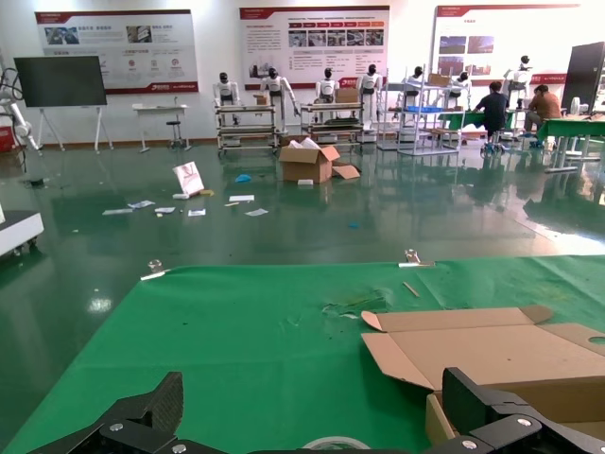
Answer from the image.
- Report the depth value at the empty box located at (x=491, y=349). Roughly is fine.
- around 0.5 meters
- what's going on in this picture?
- a robot's gripper is over a green-covered table with an open cardboard box, in a big room with a shiny green floor, scattered litter, humanoid robots and two people at the back.
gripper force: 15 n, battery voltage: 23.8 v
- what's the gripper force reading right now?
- 15 n
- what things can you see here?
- cardboard boxes, green cloth, metal clips, robots, posters, a screen, people
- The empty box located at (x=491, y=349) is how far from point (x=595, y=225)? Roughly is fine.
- around 3.3 meters
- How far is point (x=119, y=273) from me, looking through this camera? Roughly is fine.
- around 2.3 meters
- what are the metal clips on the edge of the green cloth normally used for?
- they're used to hold sheets of material or paper firmly in place.
